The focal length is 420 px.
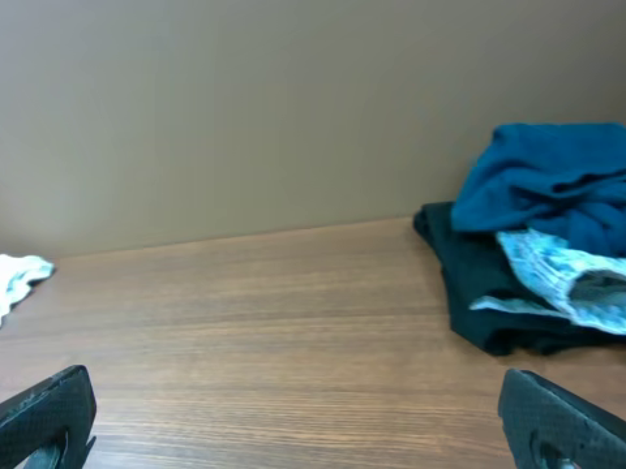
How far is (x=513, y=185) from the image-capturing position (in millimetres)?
389

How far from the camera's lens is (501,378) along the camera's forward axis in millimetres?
326

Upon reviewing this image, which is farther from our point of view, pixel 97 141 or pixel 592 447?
pixel 97 141

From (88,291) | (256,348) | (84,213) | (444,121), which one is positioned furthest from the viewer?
(84,213)

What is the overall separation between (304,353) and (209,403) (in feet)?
0.315

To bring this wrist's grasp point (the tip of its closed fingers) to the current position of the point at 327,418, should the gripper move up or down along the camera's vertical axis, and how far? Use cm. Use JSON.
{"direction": "down", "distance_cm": 10.8}

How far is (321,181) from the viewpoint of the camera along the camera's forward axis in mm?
619

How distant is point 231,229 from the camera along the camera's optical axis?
2.276ft

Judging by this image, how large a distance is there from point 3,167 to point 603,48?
0.892 metres

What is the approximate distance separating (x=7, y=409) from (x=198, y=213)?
0.636 meters

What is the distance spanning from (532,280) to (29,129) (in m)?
0.735

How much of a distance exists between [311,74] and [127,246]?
1.490ft

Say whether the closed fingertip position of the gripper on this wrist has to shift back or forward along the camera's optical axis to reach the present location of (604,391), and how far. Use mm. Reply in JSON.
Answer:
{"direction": "forward", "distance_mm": 202}

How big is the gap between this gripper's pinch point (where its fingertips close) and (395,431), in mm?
244

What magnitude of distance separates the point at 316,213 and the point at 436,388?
1.195ft

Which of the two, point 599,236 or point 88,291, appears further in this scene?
point 88,291

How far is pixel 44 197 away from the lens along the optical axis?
2.386 feet

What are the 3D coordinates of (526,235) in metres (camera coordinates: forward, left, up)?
(0.379, -0.190, -0.001)

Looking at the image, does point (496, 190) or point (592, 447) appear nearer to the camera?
point (592, 447)

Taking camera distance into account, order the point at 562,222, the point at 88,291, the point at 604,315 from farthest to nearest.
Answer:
the point at 88,291 → the point at 562,222 → the point at 604,315

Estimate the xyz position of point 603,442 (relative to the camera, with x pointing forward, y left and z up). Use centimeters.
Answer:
(6.6, -4.5, -3.2)

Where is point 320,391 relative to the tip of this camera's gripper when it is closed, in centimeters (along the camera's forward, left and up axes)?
(26.1, -0.8, -9.7)

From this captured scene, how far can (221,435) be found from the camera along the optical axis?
336 mm

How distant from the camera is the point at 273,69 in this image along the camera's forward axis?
0.546 meters

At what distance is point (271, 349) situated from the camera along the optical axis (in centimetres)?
41.9

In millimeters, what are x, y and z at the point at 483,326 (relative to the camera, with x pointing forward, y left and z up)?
(349, -140, -75)

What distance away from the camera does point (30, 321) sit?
0.592 meters
